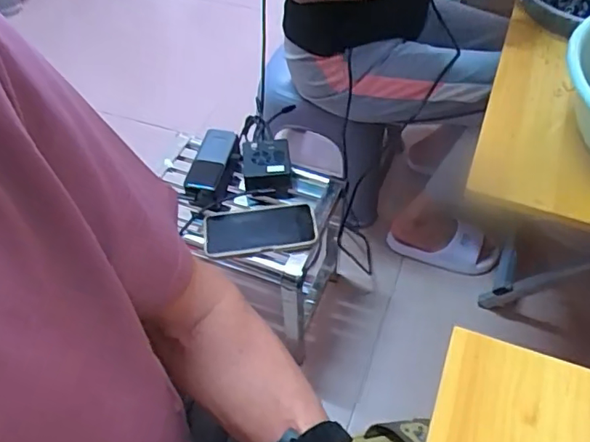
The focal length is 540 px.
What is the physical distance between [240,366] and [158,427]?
0.07 metres

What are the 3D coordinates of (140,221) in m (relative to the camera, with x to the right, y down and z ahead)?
(-0.095, 0.000, 0.329)

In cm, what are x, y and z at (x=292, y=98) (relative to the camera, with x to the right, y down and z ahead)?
(-0.4, -21.3, 93.2)

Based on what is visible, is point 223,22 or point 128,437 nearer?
point 128,437

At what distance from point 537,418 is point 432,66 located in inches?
21.82

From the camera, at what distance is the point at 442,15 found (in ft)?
2.92

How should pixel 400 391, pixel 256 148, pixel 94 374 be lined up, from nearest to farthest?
pixel 94 374 → pixel 256 148 → pixel 400 391

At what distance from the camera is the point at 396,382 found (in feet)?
3.09

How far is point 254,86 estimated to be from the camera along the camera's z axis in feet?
5.01

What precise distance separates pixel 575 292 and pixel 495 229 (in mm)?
352

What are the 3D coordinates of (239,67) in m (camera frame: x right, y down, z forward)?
(-0.157, -0.433, 1.511)

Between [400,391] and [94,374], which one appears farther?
[400,391]

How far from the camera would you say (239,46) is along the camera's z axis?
147.4 cm

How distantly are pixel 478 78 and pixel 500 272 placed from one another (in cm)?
39.5

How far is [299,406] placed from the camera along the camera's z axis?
393 mm

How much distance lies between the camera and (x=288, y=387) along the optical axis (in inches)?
15.57

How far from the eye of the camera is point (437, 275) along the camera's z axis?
107.1 centimetres

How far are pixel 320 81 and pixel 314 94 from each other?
4.4 cm

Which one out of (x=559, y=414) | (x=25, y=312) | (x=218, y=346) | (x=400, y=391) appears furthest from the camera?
(x=400, y=391)

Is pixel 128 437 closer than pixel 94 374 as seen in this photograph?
No

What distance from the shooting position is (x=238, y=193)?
80.3 cm

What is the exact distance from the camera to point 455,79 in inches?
33.02

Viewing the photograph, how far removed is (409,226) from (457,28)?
376 mm
